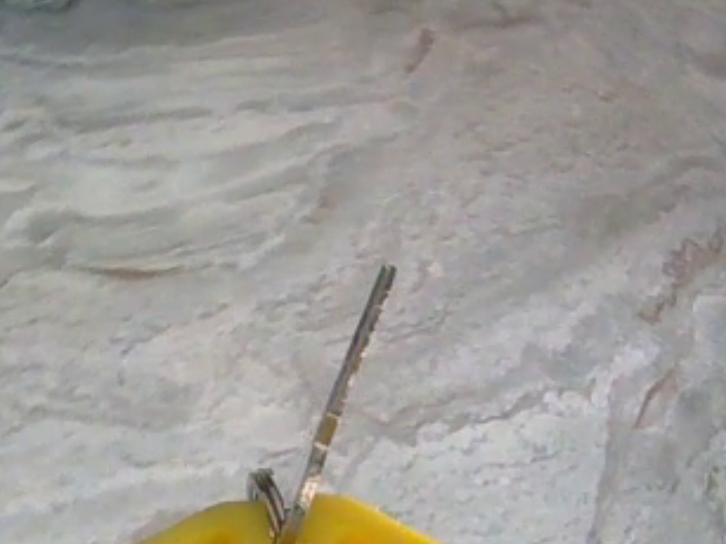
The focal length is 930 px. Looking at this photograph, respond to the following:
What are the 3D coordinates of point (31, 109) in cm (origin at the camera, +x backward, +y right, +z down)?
(-20.7, -7.7, -3.8)

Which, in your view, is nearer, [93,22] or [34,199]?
[34,199]

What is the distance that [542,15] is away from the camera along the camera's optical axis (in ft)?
1.159

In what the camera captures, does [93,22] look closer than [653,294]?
Yes

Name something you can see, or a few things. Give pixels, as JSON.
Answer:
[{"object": "key", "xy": [348, 377]}]

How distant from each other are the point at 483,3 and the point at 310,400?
0.175 meters

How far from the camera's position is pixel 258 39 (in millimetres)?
261

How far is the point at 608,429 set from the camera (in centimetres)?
28.5

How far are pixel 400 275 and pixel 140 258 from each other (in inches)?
3.05

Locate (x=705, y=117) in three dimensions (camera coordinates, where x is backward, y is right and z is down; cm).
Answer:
(-39.5, 14.0, -6.4)

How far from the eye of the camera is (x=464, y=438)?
0.820 feet

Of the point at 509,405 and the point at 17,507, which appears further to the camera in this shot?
the point at 509,405

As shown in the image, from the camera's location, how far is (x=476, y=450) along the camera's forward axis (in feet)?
0.824

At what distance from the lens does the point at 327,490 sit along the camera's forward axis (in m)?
0.223

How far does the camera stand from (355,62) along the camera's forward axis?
0.281 metres

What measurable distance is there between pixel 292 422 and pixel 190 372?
28 millimetres

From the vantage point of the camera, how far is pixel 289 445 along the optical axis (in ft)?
0.711

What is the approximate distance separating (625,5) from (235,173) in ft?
0.743
